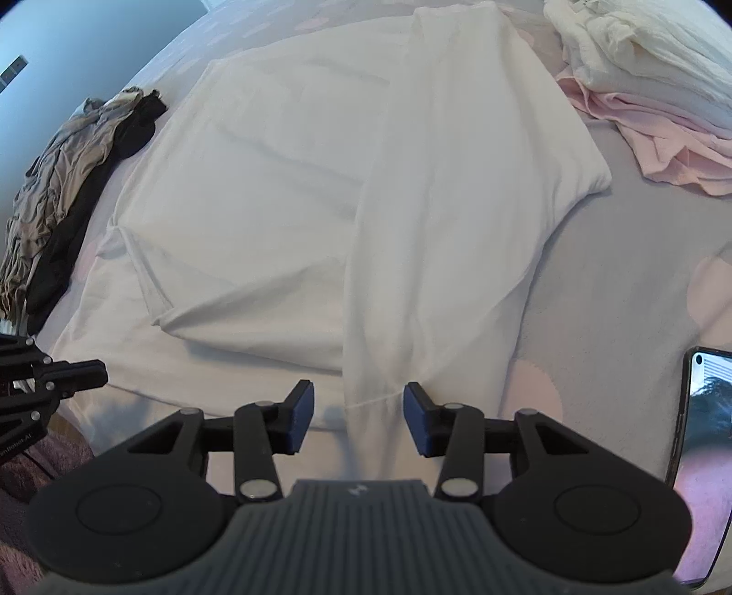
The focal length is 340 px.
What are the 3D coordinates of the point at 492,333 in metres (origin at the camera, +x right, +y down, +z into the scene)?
(0.070, 0.013, 0.172)

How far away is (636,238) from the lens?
174mm

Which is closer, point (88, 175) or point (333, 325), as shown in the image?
point (333, 325)

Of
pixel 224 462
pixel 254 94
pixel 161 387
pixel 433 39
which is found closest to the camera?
pixel 224 462

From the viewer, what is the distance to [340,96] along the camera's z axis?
31.6 centimetres

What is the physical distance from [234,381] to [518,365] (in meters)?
0.18

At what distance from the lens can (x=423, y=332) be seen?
186 mm

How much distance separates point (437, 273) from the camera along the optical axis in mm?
199

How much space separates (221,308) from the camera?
0.22 metres

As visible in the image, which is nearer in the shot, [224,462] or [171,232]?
[224,462]

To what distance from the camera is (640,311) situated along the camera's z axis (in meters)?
0.16

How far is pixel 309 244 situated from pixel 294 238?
15 mm

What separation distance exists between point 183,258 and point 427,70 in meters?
0.32

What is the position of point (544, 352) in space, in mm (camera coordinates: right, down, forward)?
(102, 25, 170)

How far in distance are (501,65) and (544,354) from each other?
0.28 meters

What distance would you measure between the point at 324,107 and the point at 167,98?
0.46 m

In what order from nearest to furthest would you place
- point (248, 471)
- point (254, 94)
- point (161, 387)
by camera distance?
point (248, 471)
point (161, 387)
point (254, 94)

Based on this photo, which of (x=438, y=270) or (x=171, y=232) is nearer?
(x=438, y=270)

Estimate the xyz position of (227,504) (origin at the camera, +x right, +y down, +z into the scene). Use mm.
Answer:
(-24, 35, 51)

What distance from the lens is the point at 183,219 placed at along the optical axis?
304 millimetres

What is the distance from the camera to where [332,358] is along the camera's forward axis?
0.20 meters

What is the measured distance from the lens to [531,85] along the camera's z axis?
24.0 cm

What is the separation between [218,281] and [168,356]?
7.4 centimetres
